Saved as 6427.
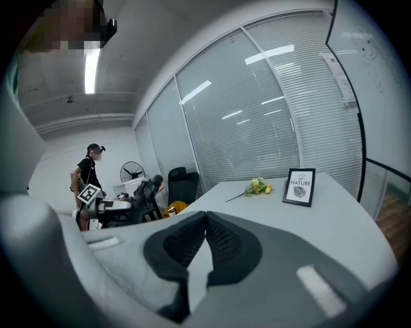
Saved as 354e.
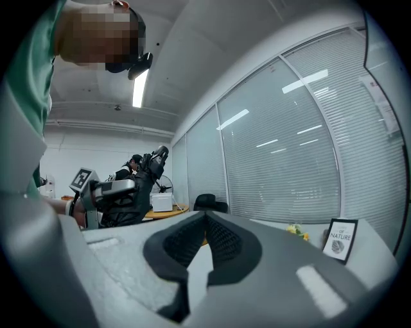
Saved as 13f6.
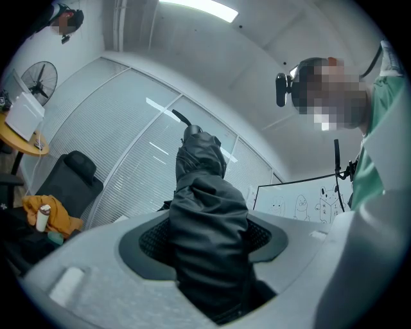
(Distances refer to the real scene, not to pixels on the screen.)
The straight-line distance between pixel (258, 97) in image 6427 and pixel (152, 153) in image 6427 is 2166 mm.
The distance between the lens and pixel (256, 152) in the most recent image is 1744 mm.
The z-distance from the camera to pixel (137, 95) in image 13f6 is 997 mm.
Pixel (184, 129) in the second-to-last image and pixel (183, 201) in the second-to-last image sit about 1822 mm from each other.
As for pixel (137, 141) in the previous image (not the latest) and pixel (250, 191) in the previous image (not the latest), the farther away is pixel (137, 141) in the previous image (not the latest).
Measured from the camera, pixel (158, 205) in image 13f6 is 865 mm away.
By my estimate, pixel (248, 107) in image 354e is 997 mm from the camera.
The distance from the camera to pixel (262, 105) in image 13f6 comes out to 1747 mm.
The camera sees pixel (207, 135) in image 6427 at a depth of 1097 mm.
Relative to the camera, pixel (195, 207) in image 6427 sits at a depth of 674 mm.
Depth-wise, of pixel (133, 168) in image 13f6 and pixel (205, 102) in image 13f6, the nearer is pixel (133, 168) in image 13f6.
